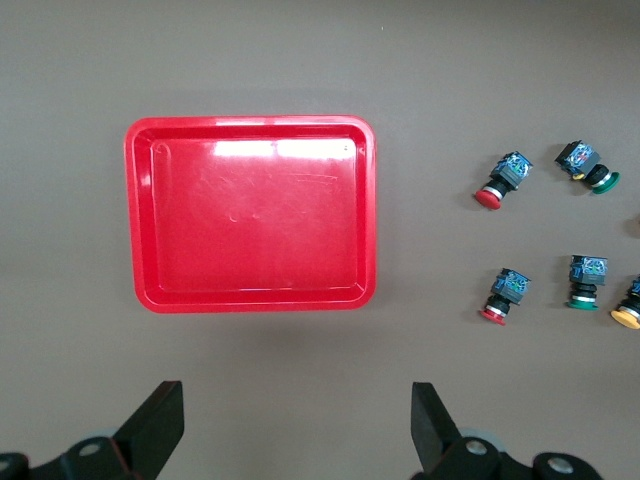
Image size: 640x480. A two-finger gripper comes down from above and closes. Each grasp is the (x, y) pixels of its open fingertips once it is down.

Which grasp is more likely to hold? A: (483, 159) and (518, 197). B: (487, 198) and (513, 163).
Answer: A

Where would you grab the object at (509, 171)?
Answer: [[483, 168], [516, 193]]

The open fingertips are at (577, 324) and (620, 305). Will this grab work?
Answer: No

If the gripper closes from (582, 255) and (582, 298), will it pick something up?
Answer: No

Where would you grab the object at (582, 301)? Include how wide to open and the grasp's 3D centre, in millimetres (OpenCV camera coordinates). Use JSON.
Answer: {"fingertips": [[572, 309], [585, 251]], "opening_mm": 89, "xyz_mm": [380, 54, 570]}

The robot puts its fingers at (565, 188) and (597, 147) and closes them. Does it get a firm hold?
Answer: Yes

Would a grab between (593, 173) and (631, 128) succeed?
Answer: No

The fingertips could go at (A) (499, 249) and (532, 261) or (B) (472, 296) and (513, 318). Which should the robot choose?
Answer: B

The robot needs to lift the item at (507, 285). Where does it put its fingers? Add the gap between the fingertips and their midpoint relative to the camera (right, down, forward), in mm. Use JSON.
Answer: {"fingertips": [[481, 318], [509, 265]], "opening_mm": 89, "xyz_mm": [253, 70, 568]}

